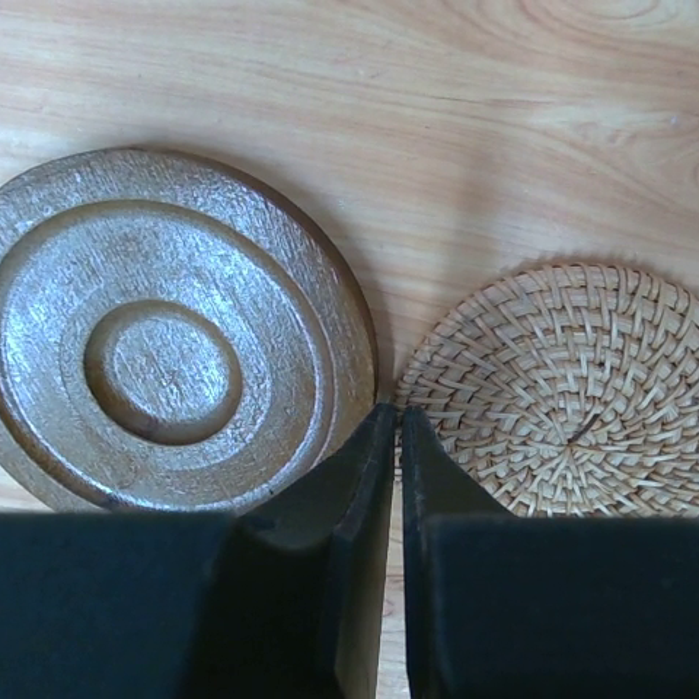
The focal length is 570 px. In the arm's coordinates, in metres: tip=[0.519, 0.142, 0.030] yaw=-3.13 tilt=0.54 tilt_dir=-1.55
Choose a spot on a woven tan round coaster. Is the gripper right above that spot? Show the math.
Woven tan round coaster: at (587, 389)
Spot straight below the gripper: (398, 420)
Gap right in the image ~ 0.049 m
Gap up in the image ~ 0.008 m
Image right, in the arm's axes = (cos(yaw), sin(yaw)) = (cos(-3.13), sin(-3.13)) = (-1.000, -0.012)
Image up, in the arm's axes = (-sin(yaw), cos(yaw)) = (0.012, -1.000)
Move = gap right * image right + gap up * image up = 0.049 * (-1.000, -0.012) + 0.008 * (0.012, -1.000) = (-0.049, -0.009) m
Target = tip + move = (0.519, 0.142) + (-0.049, -0.009) = (0.470, 0.133) m
Length of the move = sqrt((-0.049)**2 + (-0.009)**2) = 0.050 m
Lined up (within 0.02 m)? 0.050 >= 0.02, so no
